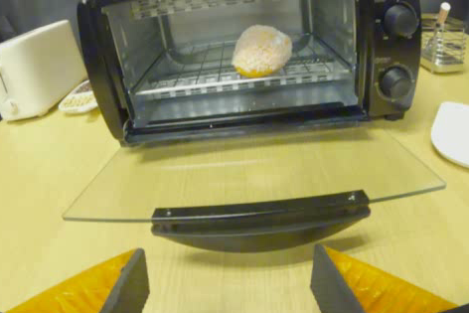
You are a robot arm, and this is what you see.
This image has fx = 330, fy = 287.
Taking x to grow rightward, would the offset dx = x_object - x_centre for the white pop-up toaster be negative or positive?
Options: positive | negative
negative
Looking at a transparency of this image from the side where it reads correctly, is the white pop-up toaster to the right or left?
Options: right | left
left
